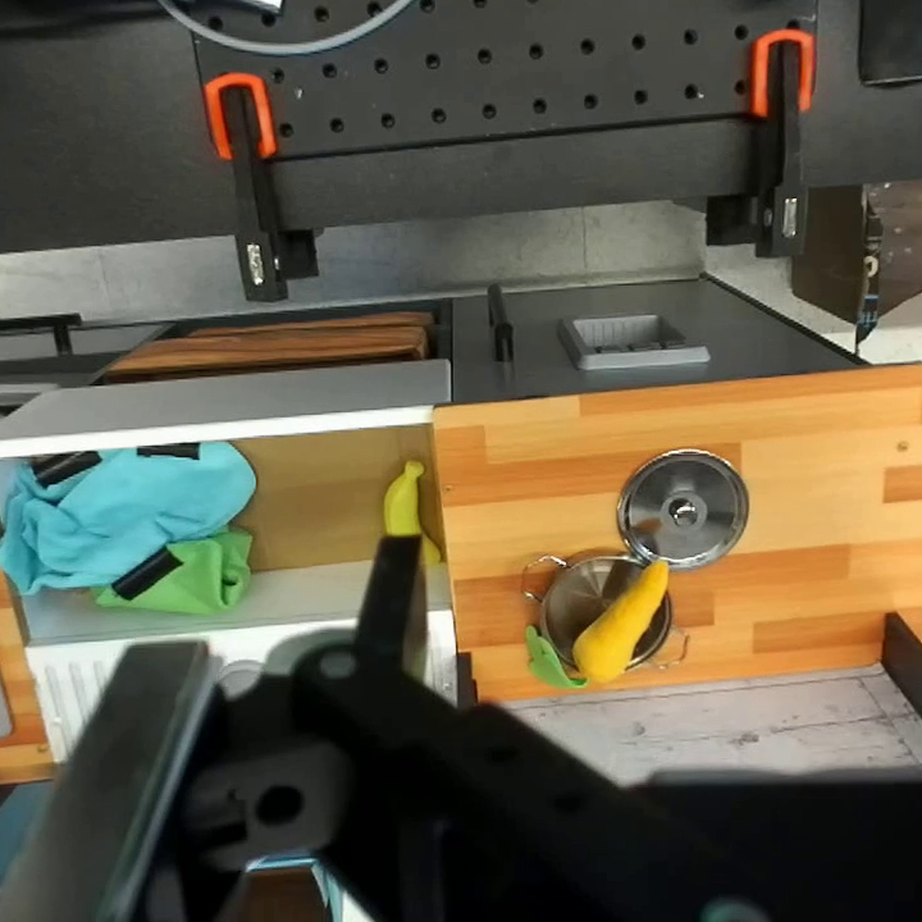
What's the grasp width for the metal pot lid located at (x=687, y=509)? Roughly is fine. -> 96 millimetres
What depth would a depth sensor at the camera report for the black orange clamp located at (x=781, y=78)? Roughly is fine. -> 495 millimetres
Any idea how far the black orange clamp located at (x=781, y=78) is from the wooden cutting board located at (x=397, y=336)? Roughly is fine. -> 498 millimetres
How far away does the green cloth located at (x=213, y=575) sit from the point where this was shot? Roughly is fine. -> 704 millimetres
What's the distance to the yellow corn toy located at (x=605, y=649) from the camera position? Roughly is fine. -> 661 millimetres
